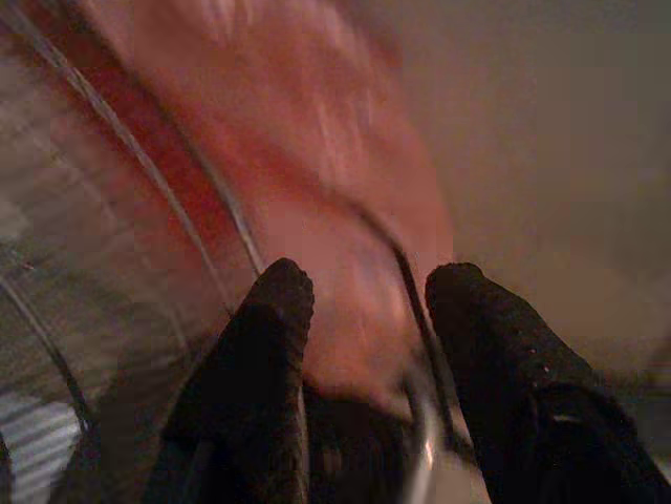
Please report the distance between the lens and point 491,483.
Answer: Approximately 7.1cm.
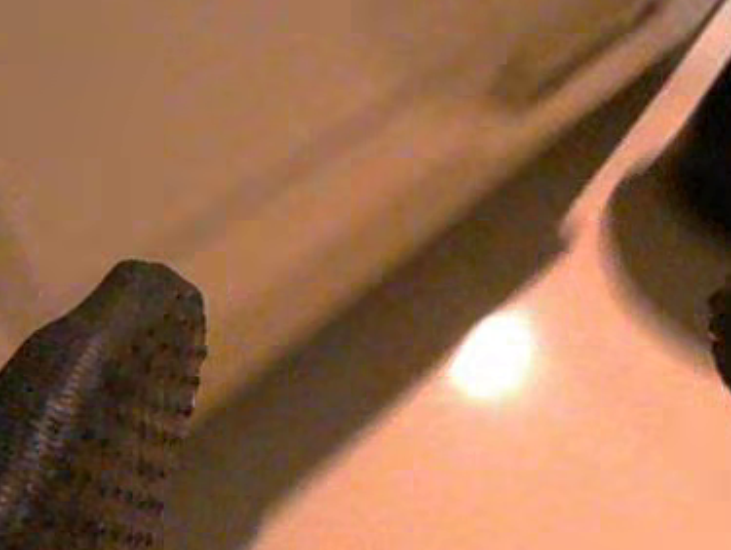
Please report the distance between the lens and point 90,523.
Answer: Approximately 7.2cm.
